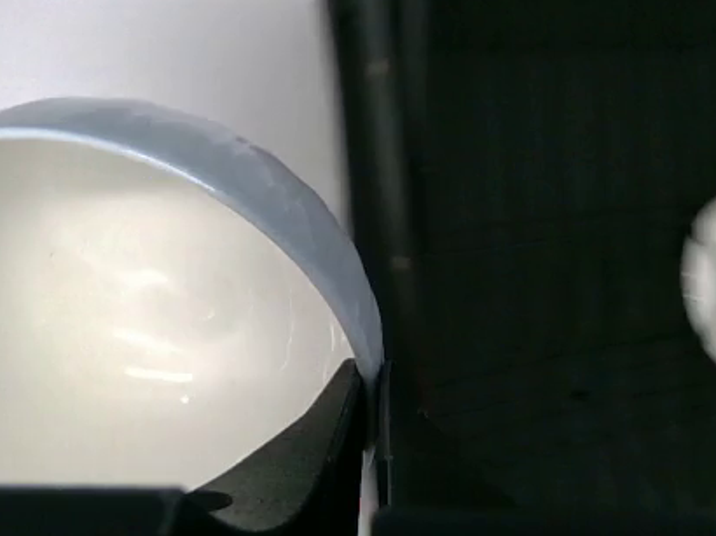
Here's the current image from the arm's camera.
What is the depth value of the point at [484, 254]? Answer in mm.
429 millimetres or so.
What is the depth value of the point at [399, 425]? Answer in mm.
103 millimetres or so.
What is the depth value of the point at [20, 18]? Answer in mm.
385 millimetres or so.
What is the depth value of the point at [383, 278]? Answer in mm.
347 millimetres or so.
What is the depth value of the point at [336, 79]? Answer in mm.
393 millimetres or so.
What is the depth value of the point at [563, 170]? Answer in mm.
443 millimetres or so.
